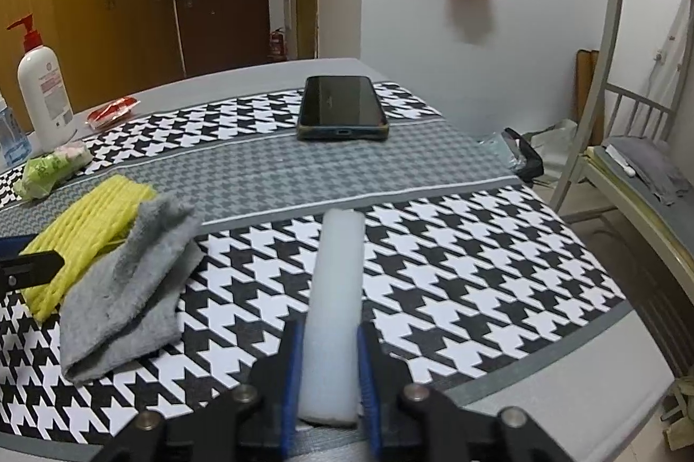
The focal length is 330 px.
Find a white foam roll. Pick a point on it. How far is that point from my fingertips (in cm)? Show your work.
Where the fingertips would meet: at (331, 337), depth ≈ 12.9 cm
White foam roll: at (329, 395), depth ≈ 10.7 cm
Forward = object depth - fingertip depth = 10.7 - 12.9 = -2.2 cm
Right of the fingertips ≈ -0.1 cm
Down from the fingertips ≈ 1.6 cm
Straight-line distance = √(forward² + right² + down²) = √((-2.2)² + (-0.1)² + 1.6²) = 2.7 cm
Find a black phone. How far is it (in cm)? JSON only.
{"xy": [341, 107], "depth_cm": 28.1}
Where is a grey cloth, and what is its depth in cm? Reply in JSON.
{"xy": [117, 316], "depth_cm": 12.4}
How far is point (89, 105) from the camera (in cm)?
115.6
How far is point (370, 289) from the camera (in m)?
0.151
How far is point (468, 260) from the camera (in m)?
0.163
